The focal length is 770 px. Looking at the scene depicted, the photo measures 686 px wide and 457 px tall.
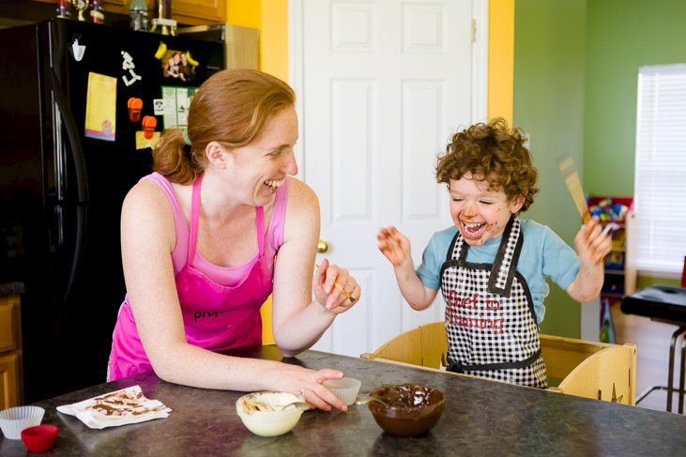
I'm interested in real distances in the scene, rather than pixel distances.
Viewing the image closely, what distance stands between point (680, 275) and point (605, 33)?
258 cm

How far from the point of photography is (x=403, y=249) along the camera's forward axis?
78.9 inches

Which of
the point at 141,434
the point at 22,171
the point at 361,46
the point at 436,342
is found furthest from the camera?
the point at 361,46

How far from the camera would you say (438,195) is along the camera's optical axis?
366 centimetres

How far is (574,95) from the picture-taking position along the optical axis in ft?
14.9

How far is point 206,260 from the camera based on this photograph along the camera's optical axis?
170 cm

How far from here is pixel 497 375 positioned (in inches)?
80.5

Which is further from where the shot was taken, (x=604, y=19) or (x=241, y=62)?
(x=604, y=19)

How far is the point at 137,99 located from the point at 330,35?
3.24 feet

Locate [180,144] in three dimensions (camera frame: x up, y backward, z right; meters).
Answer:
(0.19, -1.69, -0.36)

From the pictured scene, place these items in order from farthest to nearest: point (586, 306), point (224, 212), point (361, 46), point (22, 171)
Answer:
point (586, 306)
point (361, 46)
point (22, 171)
point (224, 212)

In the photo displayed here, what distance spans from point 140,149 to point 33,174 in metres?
0.41

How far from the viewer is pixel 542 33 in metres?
4.03

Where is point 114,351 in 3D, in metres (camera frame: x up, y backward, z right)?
(-0.29, -1.81, -0.54)

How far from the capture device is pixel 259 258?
1744 mm

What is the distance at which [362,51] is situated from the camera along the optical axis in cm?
356

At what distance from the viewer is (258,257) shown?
1743 mm

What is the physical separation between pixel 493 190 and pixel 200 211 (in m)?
0.81

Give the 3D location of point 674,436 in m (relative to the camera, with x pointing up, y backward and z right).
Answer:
(-0.34, -1.25, 0.54)

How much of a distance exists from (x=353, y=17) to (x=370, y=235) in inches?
39.9

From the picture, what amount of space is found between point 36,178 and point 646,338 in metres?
4.87

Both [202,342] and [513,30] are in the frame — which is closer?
[202,342]

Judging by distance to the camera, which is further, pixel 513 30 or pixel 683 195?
pixel 683 195
